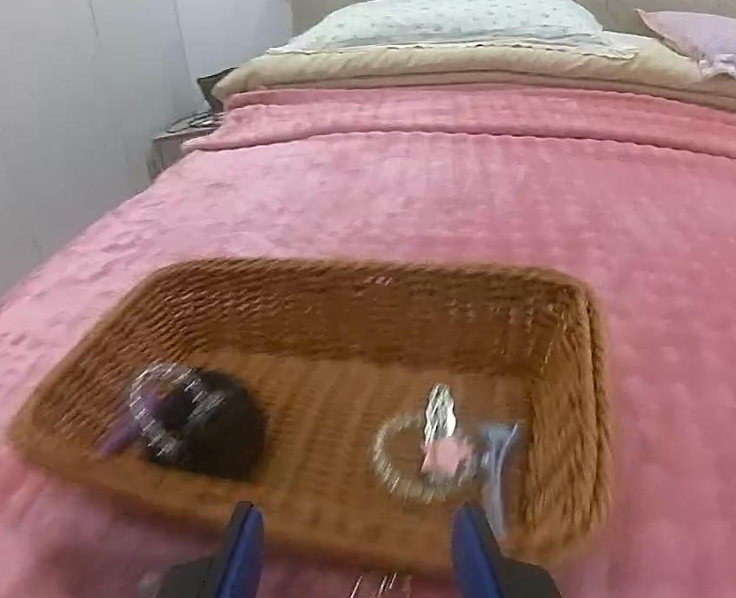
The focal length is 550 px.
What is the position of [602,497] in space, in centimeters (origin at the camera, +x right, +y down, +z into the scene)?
(8.2, 6.6, 16.8)

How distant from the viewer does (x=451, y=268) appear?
31.4 centimetres

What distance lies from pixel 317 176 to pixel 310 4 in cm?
110.2

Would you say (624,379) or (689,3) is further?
(689,3)

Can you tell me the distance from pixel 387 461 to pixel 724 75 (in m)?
1.069

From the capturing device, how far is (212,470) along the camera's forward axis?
24.0 centimetres

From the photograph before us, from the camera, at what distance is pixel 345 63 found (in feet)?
3.421

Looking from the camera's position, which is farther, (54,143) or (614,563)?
(54,143)

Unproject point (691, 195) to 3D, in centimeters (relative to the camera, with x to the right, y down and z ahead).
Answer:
(39.3, -14.2, 58.1)

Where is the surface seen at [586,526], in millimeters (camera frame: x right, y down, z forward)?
(74, 73, 160)

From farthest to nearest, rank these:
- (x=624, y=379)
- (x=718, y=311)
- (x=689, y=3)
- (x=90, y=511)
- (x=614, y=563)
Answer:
(x=689, y=3) → (x=718, y=311) → (x=624, y=379) → (x=90, y=511) → (x=614, y=563)

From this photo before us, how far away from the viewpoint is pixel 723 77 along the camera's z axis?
0.856 metres

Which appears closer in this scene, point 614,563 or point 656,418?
point 614,563

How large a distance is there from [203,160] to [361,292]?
25.17 inches

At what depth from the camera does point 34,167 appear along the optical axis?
1.239 m

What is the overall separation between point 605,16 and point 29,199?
1.620 m

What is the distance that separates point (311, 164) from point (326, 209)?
191 millimetres

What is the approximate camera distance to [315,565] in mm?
223

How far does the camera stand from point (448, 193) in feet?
1.972

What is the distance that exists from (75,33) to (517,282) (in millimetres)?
1594

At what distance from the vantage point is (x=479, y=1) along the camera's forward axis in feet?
3.450

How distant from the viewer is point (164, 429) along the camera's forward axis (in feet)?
0.809

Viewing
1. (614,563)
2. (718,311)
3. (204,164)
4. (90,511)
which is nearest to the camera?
(614,563)
